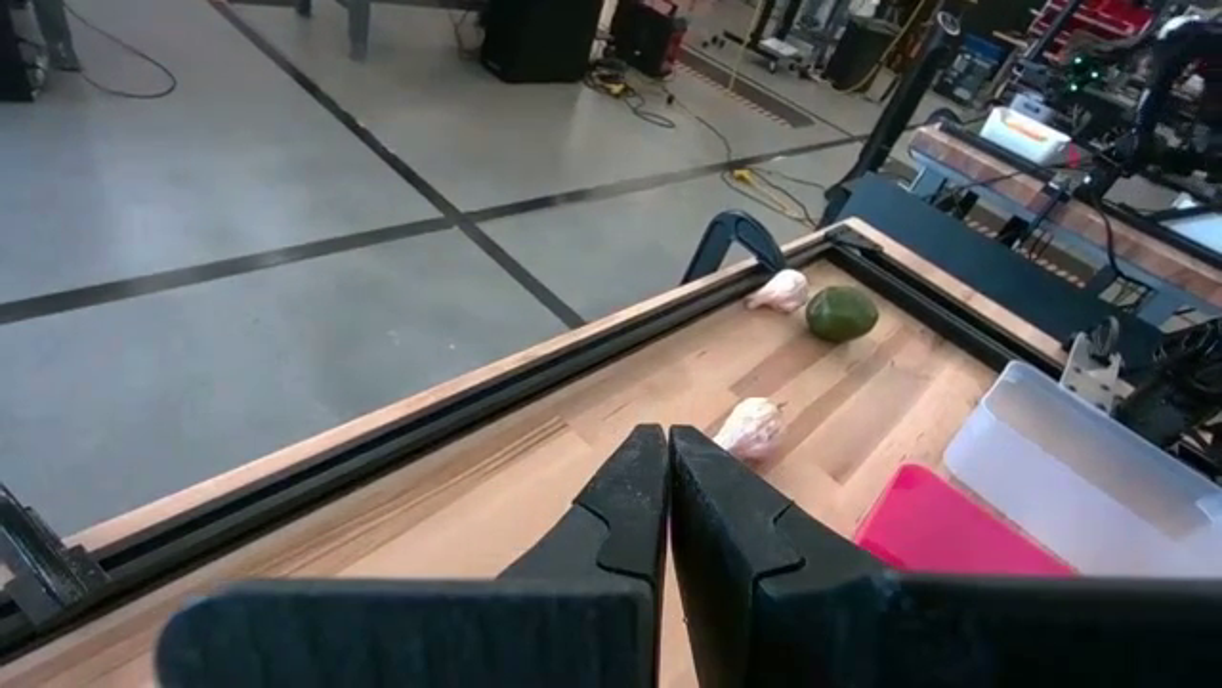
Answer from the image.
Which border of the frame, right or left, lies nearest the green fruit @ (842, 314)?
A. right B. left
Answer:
A
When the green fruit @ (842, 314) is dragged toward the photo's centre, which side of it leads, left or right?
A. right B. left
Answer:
B
